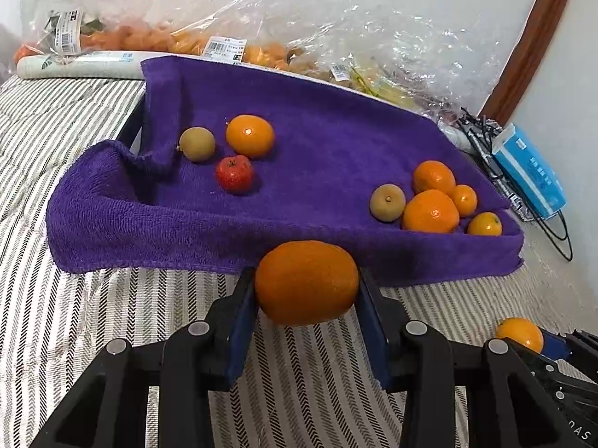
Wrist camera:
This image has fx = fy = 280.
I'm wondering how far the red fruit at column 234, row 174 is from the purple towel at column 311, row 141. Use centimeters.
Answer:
11.0 centimeters
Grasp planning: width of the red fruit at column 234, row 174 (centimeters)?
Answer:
2.4 centimeters
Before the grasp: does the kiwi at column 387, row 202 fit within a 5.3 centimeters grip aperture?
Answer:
Yes
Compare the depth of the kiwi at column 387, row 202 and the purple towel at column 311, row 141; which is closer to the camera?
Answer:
The kiwi
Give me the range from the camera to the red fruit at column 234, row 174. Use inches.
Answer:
6.6 inches
